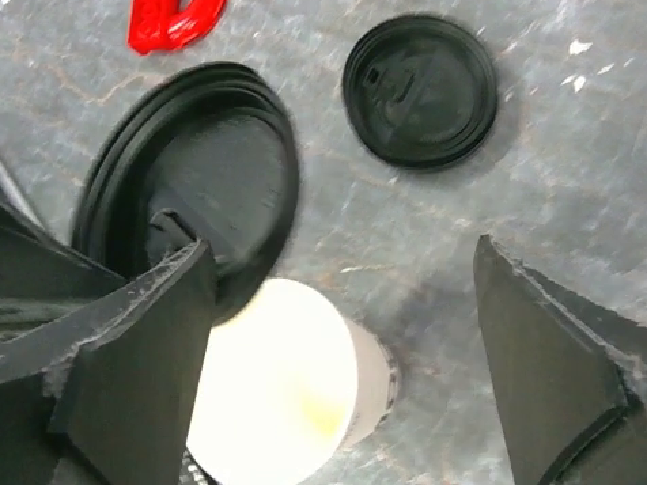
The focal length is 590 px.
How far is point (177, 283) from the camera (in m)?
0.117
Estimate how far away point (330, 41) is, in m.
0.436
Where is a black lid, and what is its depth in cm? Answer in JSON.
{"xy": [419, 80], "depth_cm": 36.1}
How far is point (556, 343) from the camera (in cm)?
9.2
